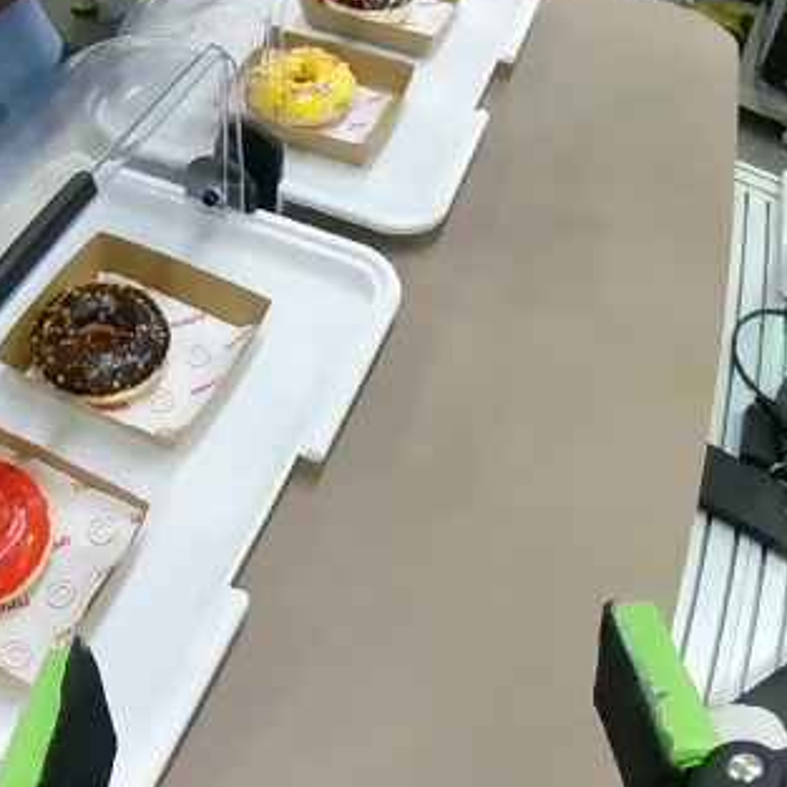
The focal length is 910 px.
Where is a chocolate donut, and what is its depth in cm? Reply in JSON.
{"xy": [101, 340], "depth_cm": 58.6}
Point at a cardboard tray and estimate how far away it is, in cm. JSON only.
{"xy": [403, 38], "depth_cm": 83.0}
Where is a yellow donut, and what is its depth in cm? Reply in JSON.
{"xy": [302, 86], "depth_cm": 74.2}
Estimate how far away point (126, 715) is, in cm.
46.9
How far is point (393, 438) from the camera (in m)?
0.589
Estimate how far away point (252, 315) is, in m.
0.624
